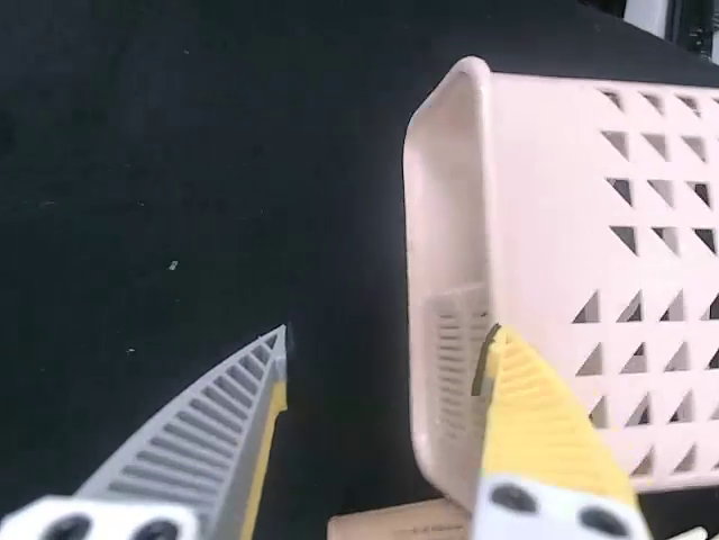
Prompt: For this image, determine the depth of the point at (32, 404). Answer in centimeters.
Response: 17.3 cm.

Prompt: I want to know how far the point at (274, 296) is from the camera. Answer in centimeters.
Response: 19.2 cm.

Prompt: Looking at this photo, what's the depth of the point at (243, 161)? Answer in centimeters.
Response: 19.5 cm.

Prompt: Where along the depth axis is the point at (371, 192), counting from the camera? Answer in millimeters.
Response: 204 mm.

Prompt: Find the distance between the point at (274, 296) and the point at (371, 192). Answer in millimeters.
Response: 56 mm.

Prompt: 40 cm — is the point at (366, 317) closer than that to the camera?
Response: Yes.

